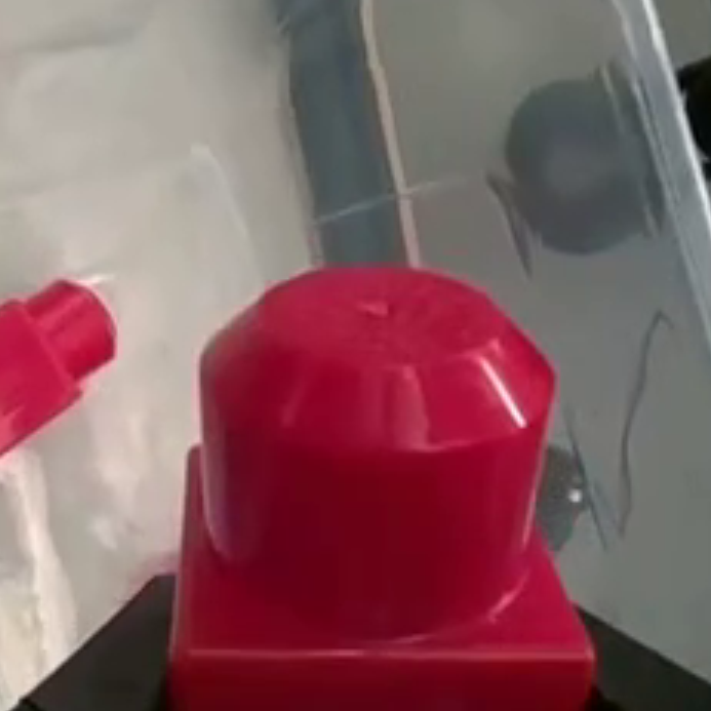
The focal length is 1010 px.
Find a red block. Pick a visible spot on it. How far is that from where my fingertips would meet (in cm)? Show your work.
Where the fingertips would meet: pixel (335, 639), depth ≈ 10.9 cm
Red block: pixel (370, 635), depth ≈ 7.9 cm
Forward = object depth − fingertip depth = 7.9 − 10.9 = -3.0 cm
Right of the fingertips ≈ 0.0 cm
Down from the fingertips ≈ -0.5 cm
Distance = √(forward² + right² + down²) = √((-3.0)² + 0.0² + (-0.5)²) = 3.0 cm
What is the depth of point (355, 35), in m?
0.34
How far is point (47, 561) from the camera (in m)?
0.30
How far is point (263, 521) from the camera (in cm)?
7.8
